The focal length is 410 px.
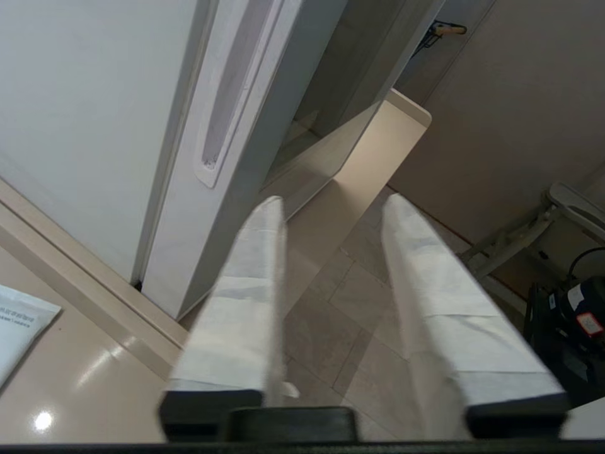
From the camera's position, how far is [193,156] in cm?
24.2

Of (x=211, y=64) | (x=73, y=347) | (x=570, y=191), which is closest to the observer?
(x=211, y=64)

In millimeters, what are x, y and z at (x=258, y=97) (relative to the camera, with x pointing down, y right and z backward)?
(-65, -22, -206)

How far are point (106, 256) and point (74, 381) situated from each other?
9.8 centimetres

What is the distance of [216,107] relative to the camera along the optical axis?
0.705 ft

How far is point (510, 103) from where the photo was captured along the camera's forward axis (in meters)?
1.925

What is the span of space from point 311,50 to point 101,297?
253 millimetres

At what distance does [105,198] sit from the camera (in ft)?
0.969

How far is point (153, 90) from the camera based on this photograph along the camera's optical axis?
22.6 centimetres

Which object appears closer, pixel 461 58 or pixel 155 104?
pixel 155 104

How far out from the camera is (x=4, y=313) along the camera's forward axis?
1.025 feet

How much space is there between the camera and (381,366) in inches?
62.89

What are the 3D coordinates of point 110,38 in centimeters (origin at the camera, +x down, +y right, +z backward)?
(-10.2, -10.4, -22.1)

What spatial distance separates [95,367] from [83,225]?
0.369 feet

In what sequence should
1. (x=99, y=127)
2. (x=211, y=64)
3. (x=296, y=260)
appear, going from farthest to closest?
1. (x=296, y=260)
2. (x=99, y=127)
3. (x=211, y=64)

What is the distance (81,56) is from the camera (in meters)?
0.238

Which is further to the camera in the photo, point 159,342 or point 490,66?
point 490,66

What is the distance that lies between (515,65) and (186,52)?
202.8 cm

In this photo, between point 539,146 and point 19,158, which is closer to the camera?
point 19,158

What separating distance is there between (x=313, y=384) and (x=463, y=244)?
1.349 meters

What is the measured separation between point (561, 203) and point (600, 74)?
0.606m

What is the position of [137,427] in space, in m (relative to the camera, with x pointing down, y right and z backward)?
(0.148, -0.123, -0.300)

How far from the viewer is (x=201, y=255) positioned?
11.22 inches
